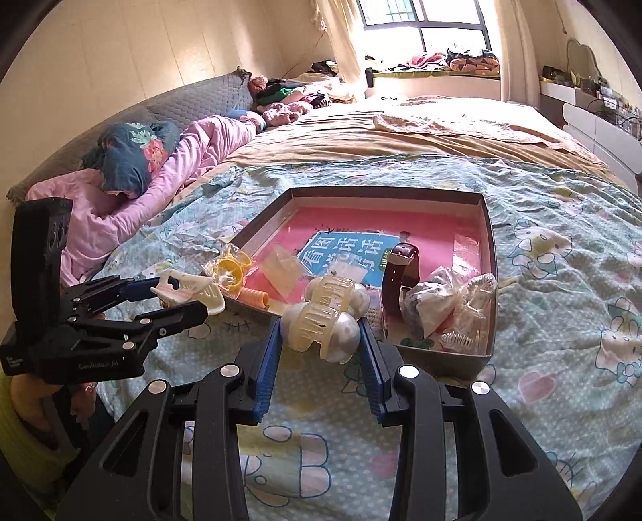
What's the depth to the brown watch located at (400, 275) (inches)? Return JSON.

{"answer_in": 6.4}

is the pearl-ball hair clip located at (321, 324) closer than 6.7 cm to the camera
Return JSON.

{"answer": false}

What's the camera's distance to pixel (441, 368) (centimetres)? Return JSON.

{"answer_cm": 15.1}

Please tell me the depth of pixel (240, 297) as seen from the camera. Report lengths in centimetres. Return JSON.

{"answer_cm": 26.3}

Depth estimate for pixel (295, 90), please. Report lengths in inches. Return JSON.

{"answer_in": 67.1}

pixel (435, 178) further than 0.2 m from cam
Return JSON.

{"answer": true}

